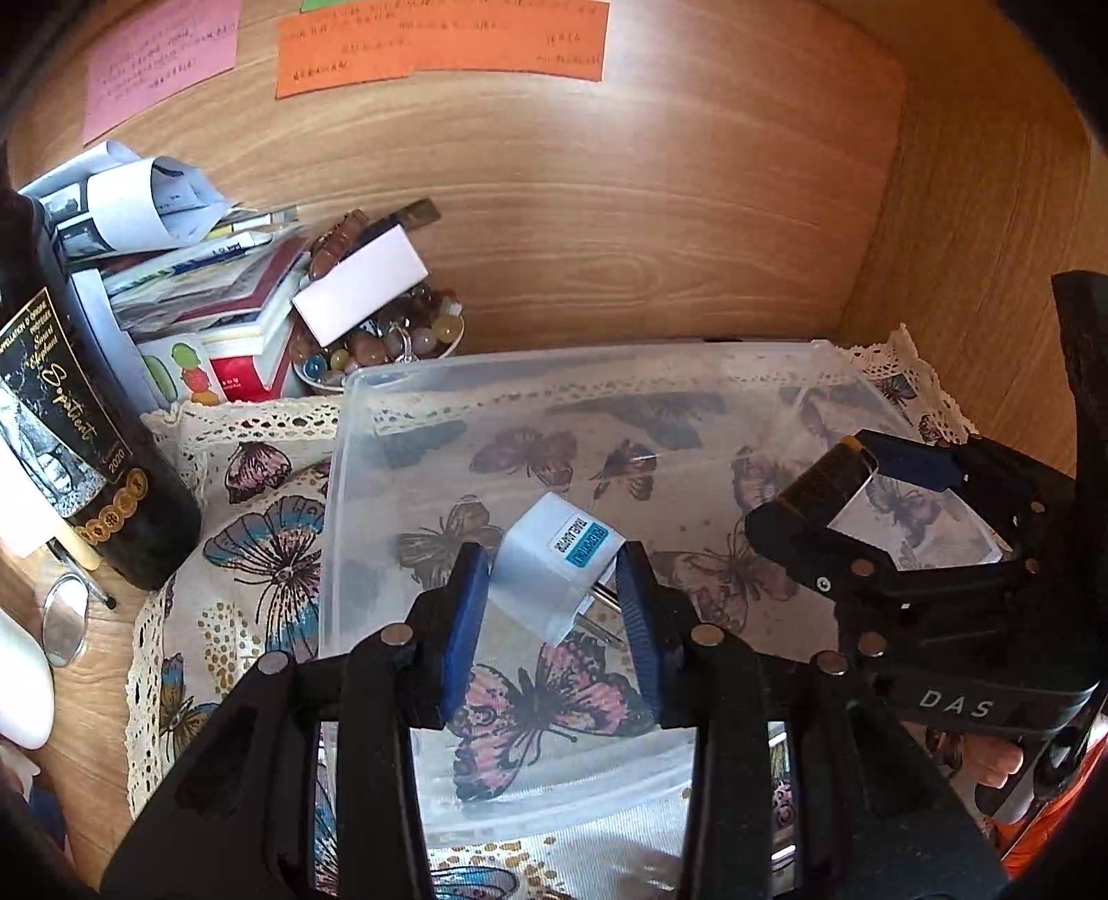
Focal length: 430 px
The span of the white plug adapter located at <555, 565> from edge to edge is 3 cm.
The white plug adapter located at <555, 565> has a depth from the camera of 11 cm.
